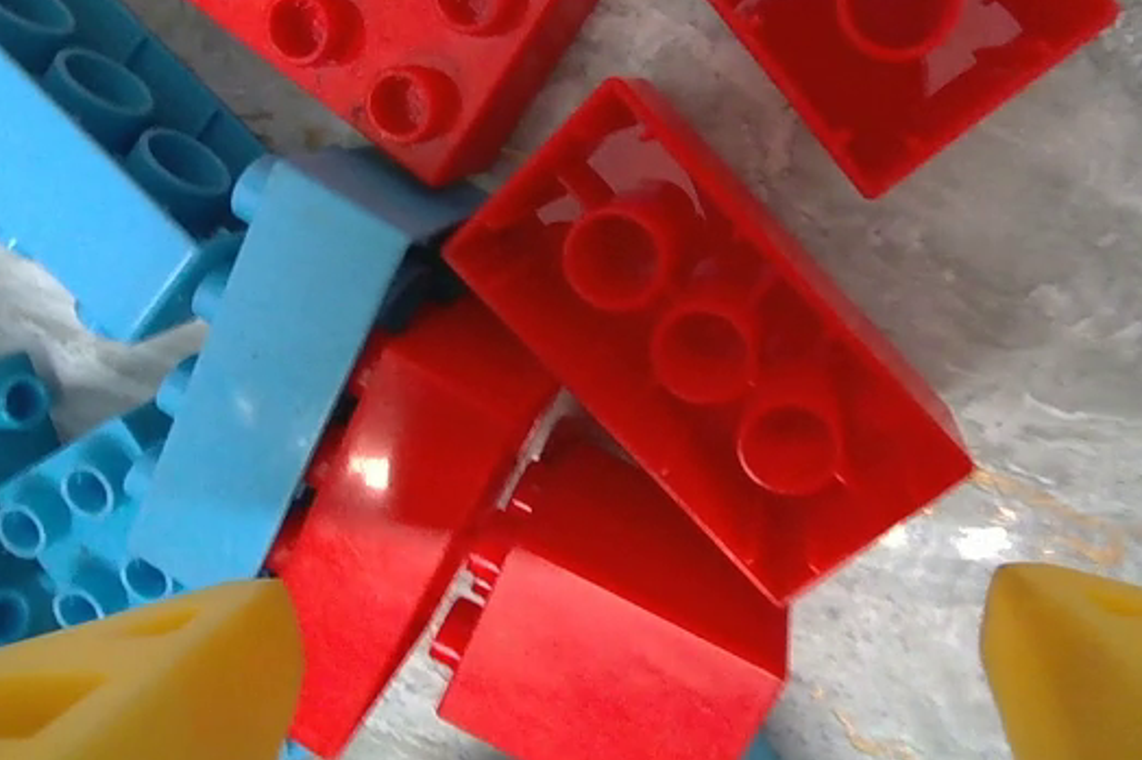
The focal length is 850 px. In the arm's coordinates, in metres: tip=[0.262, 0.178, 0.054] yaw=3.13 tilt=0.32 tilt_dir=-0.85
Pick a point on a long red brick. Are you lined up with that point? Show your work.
Long red brick: pixel (705, 342)
Spot straight below the gripper: (684, 494)
Offset right in the picture ≈ 0.005 m
Offset up in the picture ≈ 0.025 m
Picture right, in the arm's axes = (cos(yaw), sin(yaw)) = (cos(3.13), sin(3.13)) = (-1.000, 0.012)
Picture up, in the arm's axes = (-sin(yaw), cos(yaw)) = (-0.012, -1.000)
Move = offset right * picture right + offset up * picture up = 0.005 * (-1.000, 0.012) + 0.025 * (-0.012, -1.000) = (-0.005, -0.025) m
New position = tip + move = (0.262, 0.178) + (-0.005, -0.025) = (0.257, 0.153) m
Distance to move = sqrt((-0.005)^2 + (-0.025)^2) = 0.025 m
Lined up (within 0.02 m)? 0.025 >= 0.02, so no
